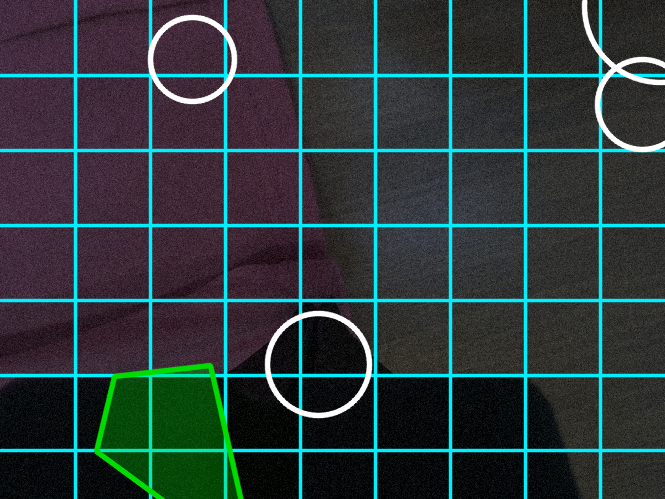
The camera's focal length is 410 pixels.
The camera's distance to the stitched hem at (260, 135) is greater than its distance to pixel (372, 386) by 12 centimetres.
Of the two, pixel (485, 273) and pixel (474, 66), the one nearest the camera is pixel (474, 66).
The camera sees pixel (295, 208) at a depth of 16 centimetres.
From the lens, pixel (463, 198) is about 17 centimetres away.
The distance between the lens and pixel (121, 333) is 17 centimetres.
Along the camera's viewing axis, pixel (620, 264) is 19 centimetres out.
